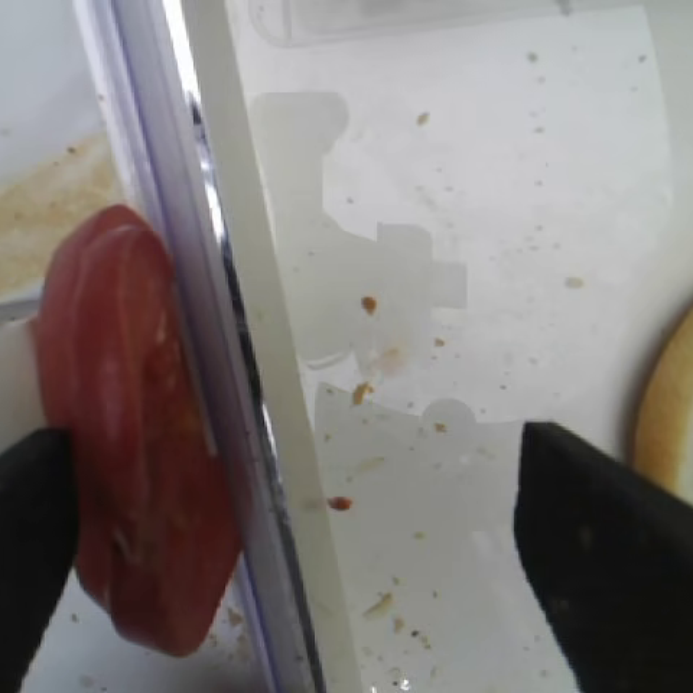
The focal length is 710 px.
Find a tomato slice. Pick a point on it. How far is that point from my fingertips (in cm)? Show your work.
Where the fingertips would meet: pixel (299, 476), depth ~ 12.1 cm
Tomato slice: pixel (158, 552), depth ~ 12.7 cm
Forward = object depth - fingertip depth = 12.7 - 12.1 = 0.6 cm
Right of the fingertips ~ -2.5 cm
Down from the fingertips ~ 1.5 cm
Total distance = sqrt(forward**2 + right**2 + down**2) = sqrt(0.6**2 + (-2.5)**2 + 1.5**2) = 3.0 cm
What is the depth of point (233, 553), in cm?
16.1
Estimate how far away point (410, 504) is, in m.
0.190
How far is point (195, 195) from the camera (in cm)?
16.9
